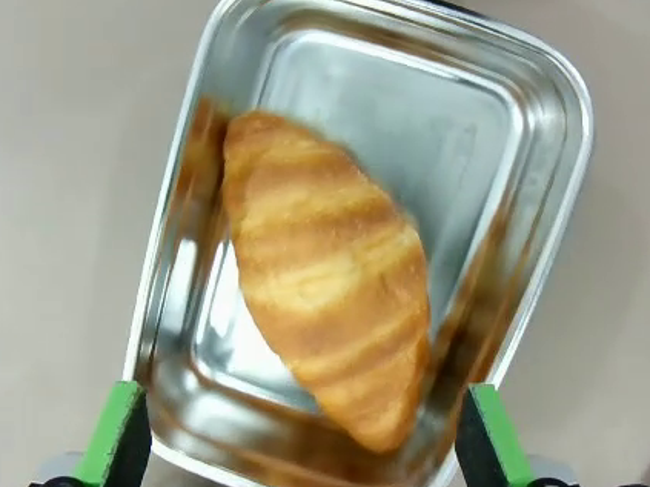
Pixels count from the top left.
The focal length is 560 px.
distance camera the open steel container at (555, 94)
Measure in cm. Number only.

16.7

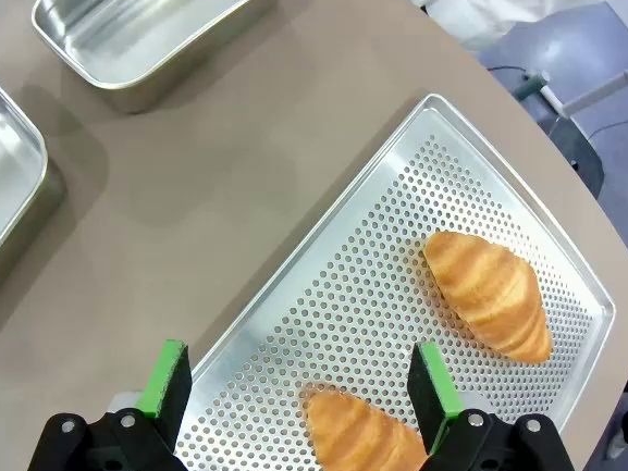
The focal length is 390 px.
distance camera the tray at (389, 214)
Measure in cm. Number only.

28.9

